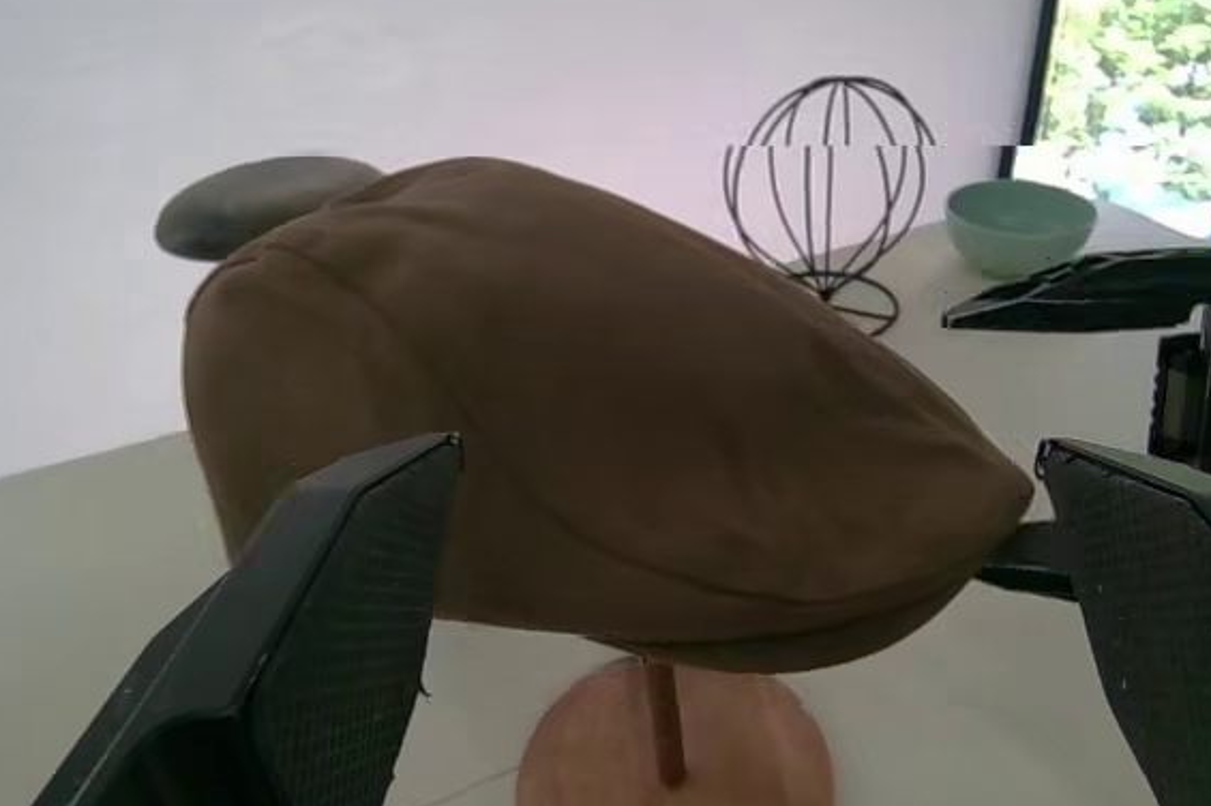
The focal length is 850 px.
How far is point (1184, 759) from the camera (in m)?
0.08
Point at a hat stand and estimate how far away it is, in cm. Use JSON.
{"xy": [674, 794], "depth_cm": 36.8}
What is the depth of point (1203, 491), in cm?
7.8
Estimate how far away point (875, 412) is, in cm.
19.4
